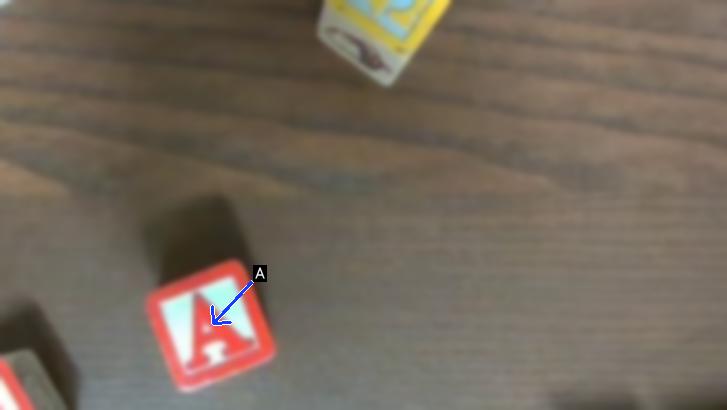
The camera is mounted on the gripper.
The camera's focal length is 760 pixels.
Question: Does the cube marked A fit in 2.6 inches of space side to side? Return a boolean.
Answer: True

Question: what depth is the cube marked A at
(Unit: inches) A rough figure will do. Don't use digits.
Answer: Eight inches.

